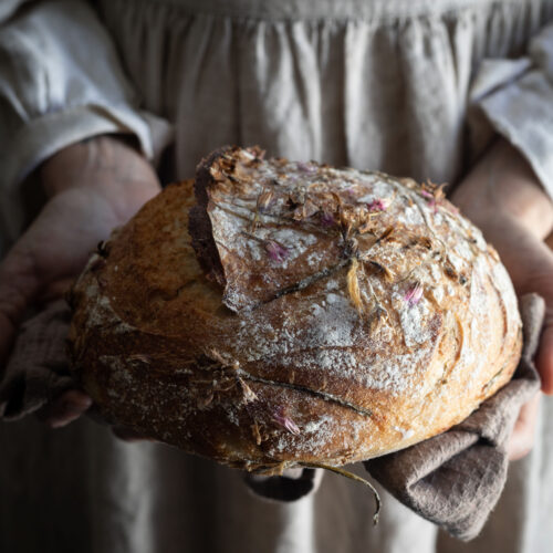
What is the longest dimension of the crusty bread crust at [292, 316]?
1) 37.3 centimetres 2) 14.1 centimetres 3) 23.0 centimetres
3)
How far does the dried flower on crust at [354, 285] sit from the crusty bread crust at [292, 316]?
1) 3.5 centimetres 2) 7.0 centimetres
1)
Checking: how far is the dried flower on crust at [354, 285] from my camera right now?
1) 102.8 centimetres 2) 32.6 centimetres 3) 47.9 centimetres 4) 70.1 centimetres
3)
